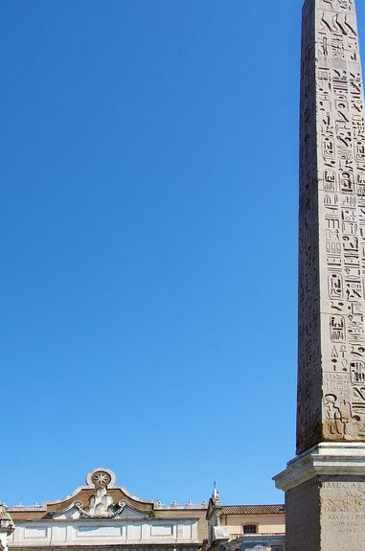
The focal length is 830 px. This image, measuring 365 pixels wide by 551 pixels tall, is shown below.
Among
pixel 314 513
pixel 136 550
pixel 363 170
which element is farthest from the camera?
pixel 136 550

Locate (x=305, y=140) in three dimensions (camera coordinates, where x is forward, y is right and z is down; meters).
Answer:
(12.80, 1.88, -2.07)

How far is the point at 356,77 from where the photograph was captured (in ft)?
41.7

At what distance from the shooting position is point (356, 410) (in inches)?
422

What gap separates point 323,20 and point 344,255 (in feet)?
13.1

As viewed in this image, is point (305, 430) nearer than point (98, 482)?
Yes

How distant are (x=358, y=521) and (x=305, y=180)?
502cm

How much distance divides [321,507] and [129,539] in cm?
4665

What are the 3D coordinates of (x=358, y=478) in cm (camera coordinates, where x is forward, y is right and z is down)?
(1032, 216, 249)

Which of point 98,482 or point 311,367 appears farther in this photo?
point 98,482

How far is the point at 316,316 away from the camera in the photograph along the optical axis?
1120 centimetres

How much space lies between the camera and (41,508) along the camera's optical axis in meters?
55.4

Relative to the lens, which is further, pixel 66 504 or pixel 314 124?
pixel 66 504

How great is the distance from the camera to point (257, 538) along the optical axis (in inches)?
1599

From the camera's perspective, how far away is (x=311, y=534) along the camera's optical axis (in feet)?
33.8

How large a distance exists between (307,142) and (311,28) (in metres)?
1.93

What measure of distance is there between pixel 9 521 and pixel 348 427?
136 ft

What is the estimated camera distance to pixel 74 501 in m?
55.2

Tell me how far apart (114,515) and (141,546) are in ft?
8.86

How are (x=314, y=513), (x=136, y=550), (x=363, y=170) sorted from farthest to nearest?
1. (x=136, y=550)
2. (x=363, y=170)
3. (x=314, y=513)

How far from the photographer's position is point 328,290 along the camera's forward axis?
11242mm

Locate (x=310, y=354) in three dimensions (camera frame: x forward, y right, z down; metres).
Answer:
(11.29, 1.73, 1.06)

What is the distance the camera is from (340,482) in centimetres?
1028
